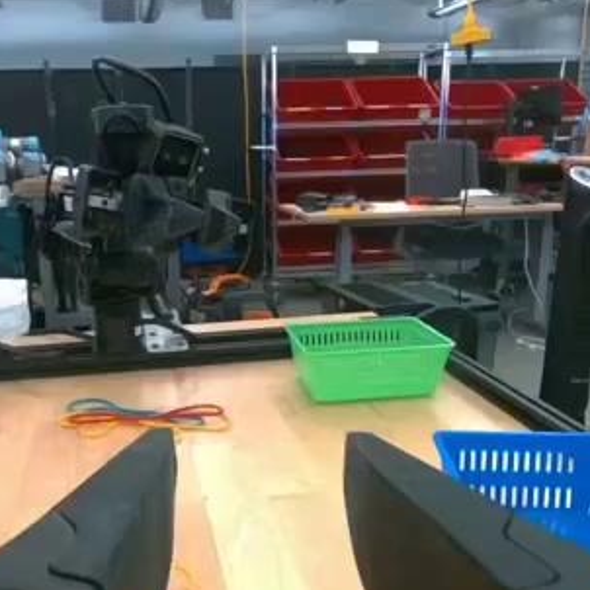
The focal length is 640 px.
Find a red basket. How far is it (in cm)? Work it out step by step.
Location: (393, 98)
Edges: (358, 98), (438, 98)
Size in pixels = 438 - 358 = 80 px
True size ≈ 56.2 cm
Depth = focal length × true size / size in pixels = 640 × 56.2 / 80 = 449.6 cm
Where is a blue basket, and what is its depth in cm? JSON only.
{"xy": [563, 479], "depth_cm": 42.3}
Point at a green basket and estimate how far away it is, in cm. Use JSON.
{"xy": [368, 360], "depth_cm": 61.7}
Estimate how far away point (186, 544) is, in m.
0.42
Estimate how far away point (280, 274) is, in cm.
417.9
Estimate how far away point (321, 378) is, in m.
0.62
